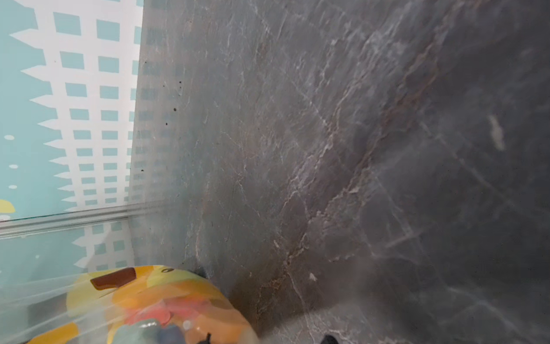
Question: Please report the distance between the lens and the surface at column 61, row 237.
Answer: From the viewpoint of this photo, the surface at column 61, row 237 is 0.811 m away.

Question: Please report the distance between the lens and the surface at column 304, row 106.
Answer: From the viewpoint of this photo, the surface at column 304, row 106 is 0.128 m away.

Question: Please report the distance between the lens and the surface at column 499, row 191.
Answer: From the viewpoint of this photo, the surface at column 499, row 191 is 0.071 m away.

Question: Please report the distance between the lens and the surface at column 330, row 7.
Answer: From the viewpoint of this photo, the surface at column 330, row 7 is 0.113 m away.

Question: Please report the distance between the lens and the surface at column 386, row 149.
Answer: From the viewpoint of this photo, the surface at column 386, row 149 is 0.096 m away.

